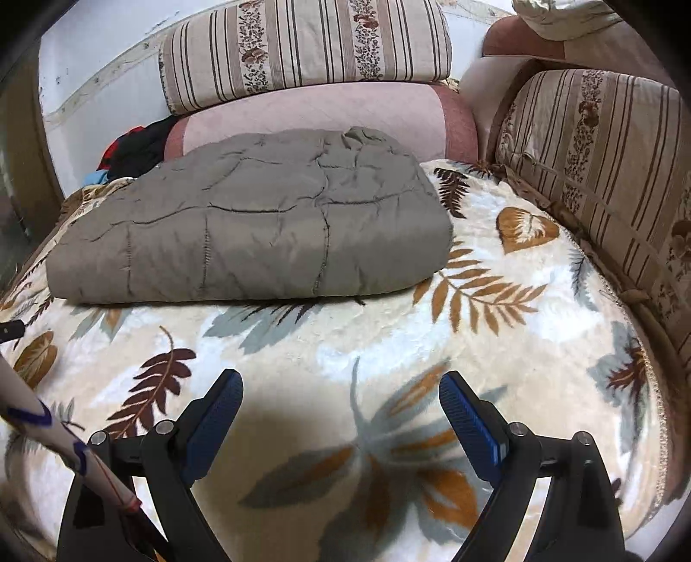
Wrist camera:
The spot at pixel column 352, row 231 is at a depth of 7.0 in.
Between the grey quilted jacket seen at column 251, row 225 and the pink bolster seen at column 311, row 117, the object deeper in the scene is the pink bolster.
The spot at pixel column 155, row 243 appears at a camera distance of 6.4 in.
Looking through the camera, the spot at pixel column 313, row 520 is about 4.3 in away.
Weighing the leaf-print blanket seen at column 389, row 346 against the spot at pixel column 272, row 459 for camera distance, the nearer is the spot at pixel column 272, row 459.
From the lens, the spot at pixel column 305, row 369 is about 7.3 in away.
